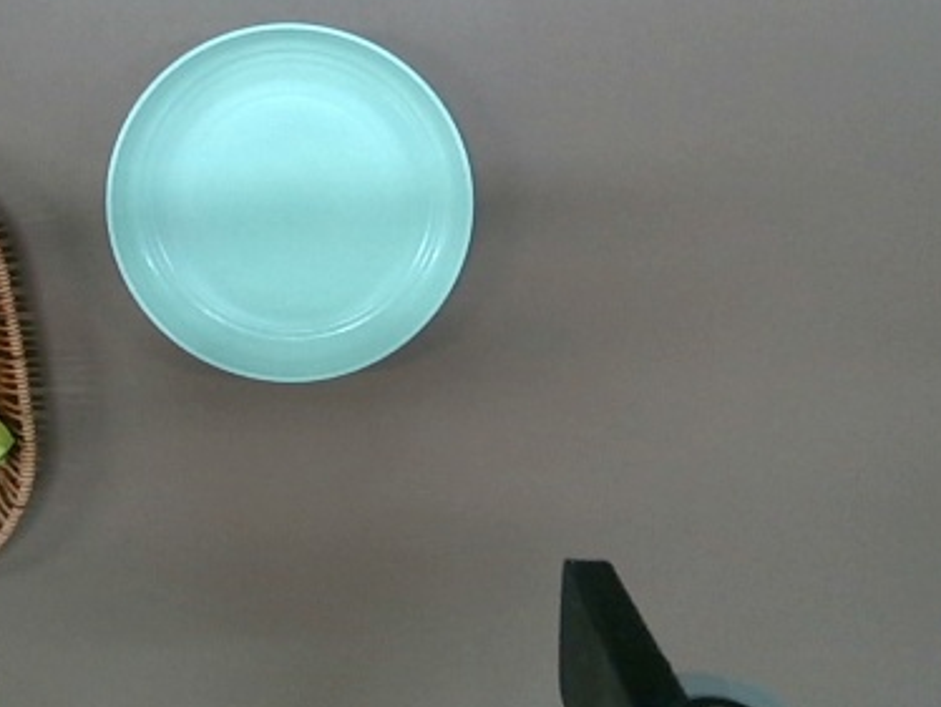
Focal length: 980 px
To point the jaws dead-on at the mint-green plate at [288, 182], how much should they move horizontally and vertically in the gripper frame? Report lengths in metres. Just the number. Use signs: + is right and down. -0.02, -0.05
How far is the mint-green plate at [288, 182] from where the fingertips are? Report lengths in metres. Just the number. 0.39
